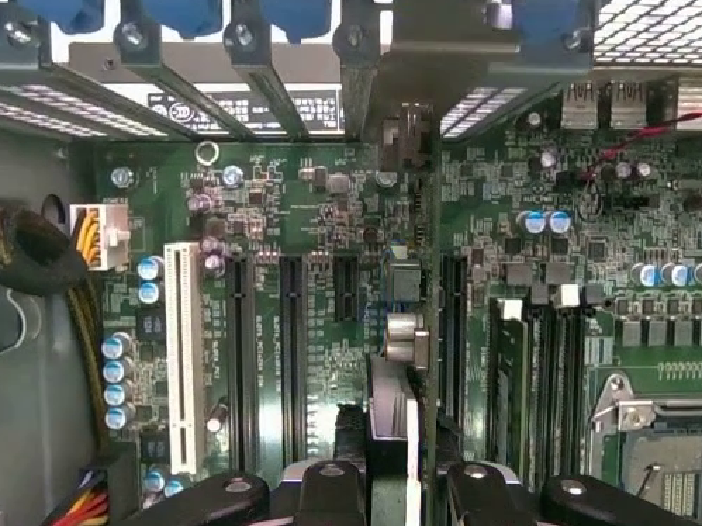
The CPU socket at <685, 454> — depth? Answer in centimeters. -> About 22.0 cm
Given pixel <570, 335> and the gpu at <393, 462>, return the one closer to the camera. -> The gpu at <393, 462>
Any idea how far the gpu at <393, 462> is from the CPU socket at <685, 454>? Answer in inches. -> About 6.5 in
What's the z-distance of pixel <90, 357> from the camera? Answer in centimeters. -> About 21.2 cm
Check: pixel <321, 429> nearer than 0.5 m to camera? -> Yep
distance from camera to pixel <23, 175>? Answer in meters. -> About 0.178 m
